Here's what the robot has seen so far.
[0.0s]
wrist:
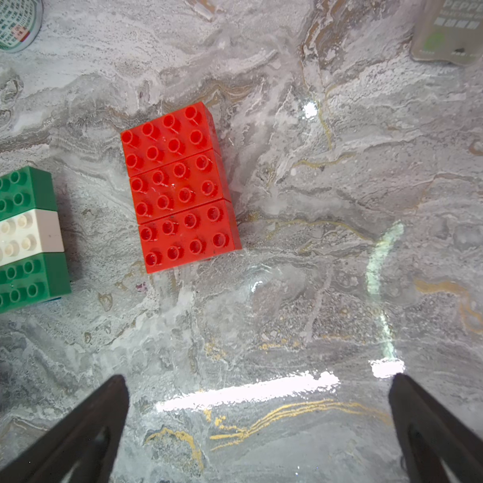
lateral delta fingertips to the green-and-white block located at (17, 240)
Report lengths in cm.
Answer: 18.3 cm left
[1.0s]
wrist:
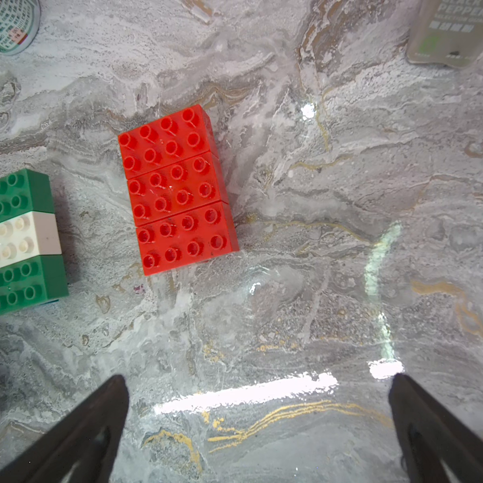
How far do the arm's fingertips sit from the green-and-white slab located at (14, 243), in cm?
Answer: 21.9 cm
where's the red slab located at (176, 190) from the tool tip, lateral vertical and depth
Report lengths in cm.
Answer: 5.5 cm left; 3.2 cm up; 11.4 cm forward
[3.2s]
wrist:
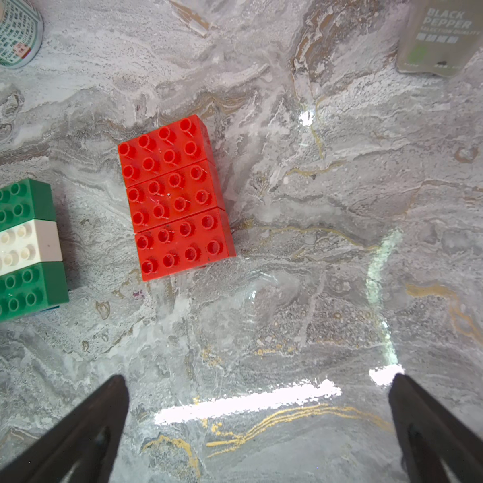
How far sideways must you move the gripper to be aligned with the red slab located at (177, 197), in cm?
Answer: 5.7 cm left
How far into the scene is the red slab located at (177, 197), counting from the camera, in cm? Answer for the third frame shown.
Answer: 18.8 cm
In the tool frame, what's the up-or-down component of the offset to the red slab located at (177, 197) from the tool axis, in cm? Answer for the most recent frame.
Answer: 2.7 cm up
